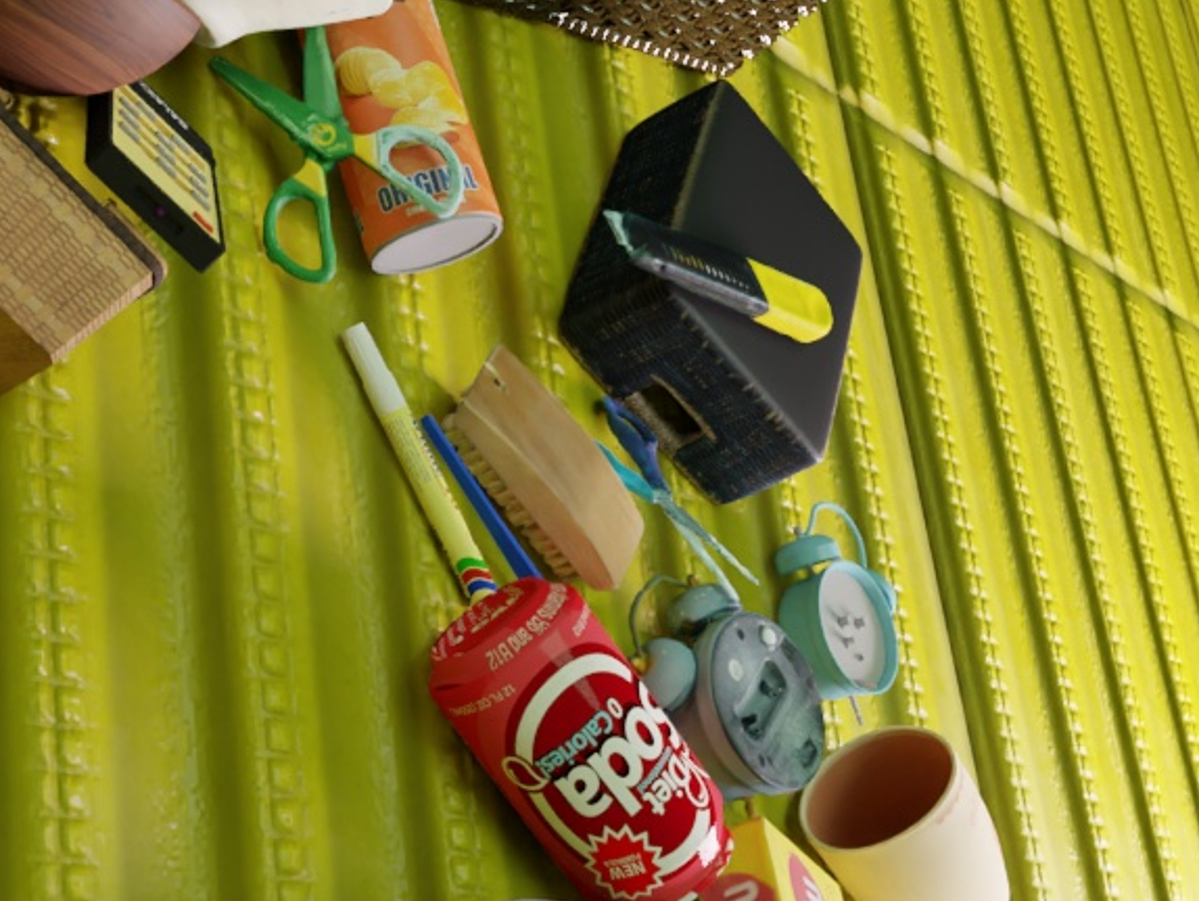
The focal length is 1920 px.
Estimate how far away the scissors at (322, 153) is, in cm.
81.7
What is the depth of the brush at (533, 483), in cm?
87.5
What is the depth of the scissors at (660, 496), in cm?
94.3
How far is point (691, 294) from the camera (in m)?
0.989
